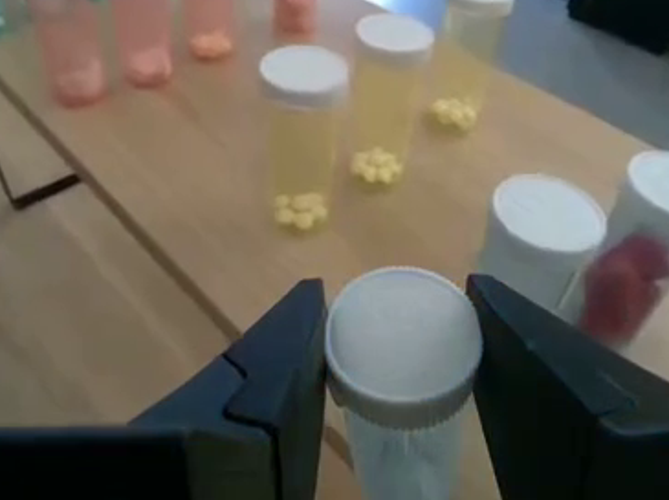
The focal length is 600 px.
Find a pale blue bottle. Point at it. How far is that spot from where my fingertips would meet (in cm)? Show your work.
Where the fingertips would meet: at (400, 301), depth ≈ 10.9 cm
Pale blue bottle: at (400, 356), depth ≈ 9.0 cm
Ahead = object depth − fingertip depth = 9.0 − 10.9 = -1.9 cm
Right of the fingertips ≈ -0.2 cm
Down from the fingertips ≈ 0.5 cm
Total distance = √(ahead² + right² + down²) = √((-1.9)² + (-0.2)² + 0.5²) = 2.0 cm
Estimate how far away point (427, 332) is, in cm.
9.2
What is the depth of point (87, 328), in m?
0.342
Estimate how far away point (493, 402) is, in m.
0.086
